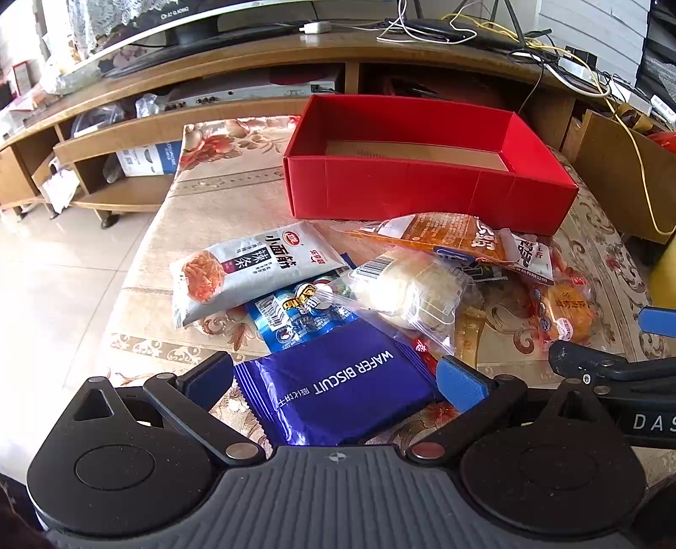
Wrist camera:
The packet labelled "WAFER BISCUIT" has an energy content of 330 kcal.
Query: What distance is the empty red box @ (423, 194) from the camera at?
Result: ~265 mm
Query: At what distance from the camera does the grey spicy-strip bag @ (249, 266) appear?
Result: ~235 mm
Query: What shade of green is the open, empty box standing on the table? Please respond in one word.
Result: Red
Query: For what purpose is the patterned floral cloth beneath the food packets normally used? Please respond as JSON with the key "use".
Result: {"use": "covering and protecting a table"}
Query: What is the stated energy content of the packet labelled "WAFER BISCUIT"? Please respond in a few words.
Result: It is 330 kcal.
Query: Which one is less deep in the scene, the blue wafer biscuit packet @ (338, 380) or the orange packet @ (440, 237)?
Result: The blue wafer biscuit packet
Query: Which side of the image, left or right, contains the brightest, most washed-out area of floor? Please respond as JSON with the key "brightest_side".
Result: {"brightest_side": "left"}
